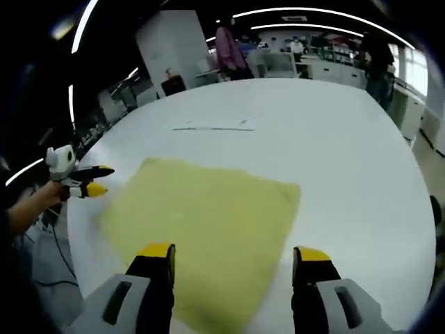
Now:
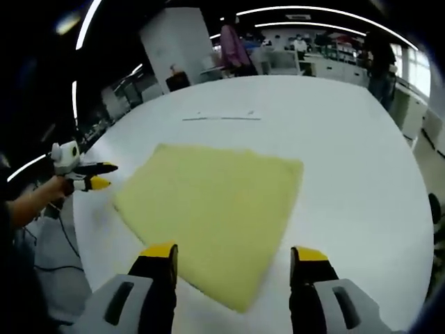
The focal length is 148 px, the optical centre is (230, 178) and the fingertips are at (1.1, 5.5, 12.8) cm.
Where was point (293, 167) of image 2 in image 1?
[289, 191]
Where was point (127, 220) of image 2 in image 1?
[120, 232]
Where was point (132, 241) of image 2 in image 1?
[125, 256]
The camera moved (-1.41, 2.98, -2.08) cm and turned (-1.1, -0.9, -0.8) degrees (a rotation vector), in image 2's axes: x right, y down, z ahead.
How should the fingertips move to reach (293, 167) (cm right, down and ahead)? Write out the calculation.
Match in image 1: (289, 191)
Lens distortion: too large to triangulate
Estimated depth ≈ 21.8 cm
Right of the camera ≈ 9.9 cm
Down from the camera ≈ -1.8 cm
Offset = (right, down, depth) - fingertips = (9.9, -1.8, 21.8) - (1.1, 5.5, 12.8) = (8.8, -7.3, 9.0) cm
Is that point where the fingertips would close? no
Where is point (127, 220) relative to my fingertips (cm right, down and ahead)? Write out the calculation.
Match in image 1: (120, 232)
Lens distortion: too large to triangulate
Estimated depth ≈ 23.0 cm
Right of the camera ≈ -20.3 cm
Down from the camera ≈ 8.1 cm
Offset = (right, down, depth) - fingertips = (-20.3, 8.1, 23.0) - (1.1, 5.5, 12.8) = (-21.4, 2.6, 10.2) cm
Is that point where the fingertips would close? no
